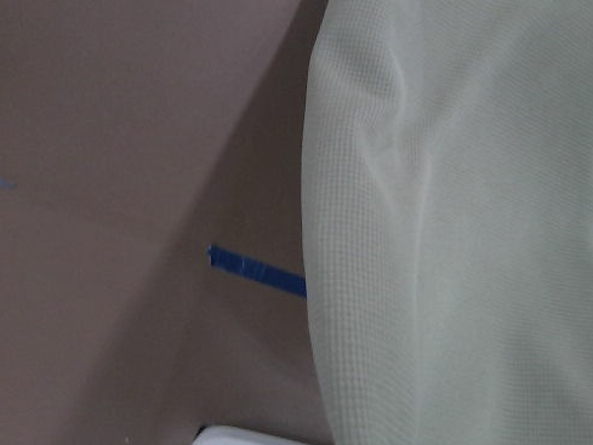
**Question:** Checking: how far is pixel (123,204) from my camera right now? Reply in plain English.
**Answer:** Judging by eye, pixel (123,204) is 0.275 m from the camera.

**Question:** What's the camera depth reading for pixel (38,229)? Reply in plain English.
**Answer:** Pixel (38,229) appears at a camera distance of 0.268 m.

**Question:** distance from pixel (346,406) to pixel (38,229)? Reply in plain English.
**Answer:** In the real scene, pixel (346,406) and pixel (38,229) are separated by 0.181 m, point to point.

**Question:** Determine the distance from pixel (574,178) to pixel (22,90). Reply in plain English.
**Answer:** Between pixel (574,178) and pixel (22,90), the distance is 0.291 m.

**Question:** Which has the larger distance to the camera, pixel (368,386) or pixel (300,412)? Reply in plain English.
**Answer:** Measured from the camera, the farther of pixel (368,386) and pixel (300,412) is pixel (300,412).

